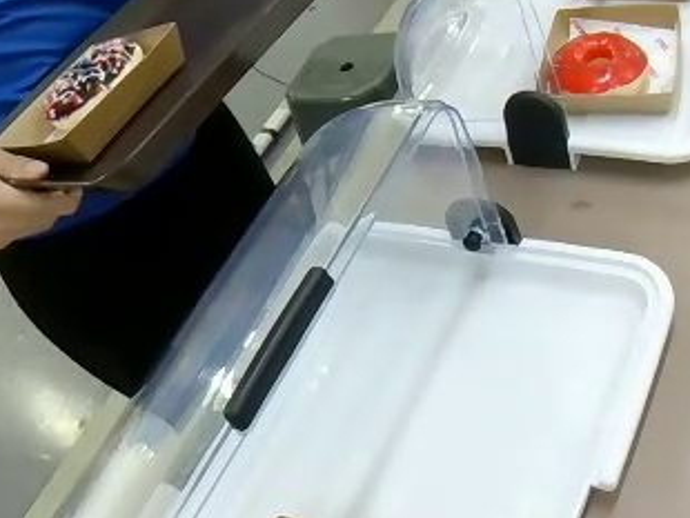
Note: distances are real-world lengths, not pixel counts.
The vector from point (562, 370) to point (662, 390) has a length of 7.2 centimeters.
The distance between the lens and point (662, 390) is 51.5 centimeters.
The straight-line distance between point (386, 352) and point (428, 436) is 8.6 centimeters.
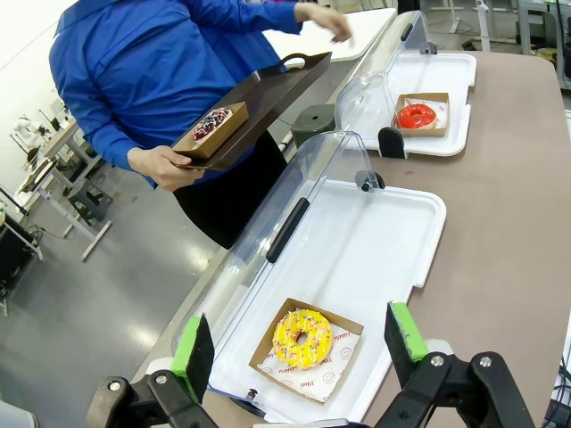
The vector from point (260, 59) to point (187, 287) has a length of 156.9 centimeters.
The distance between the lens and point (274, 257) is 37.9 centimeters.
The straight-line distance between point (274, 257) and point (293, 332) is 16.3 centimeters.
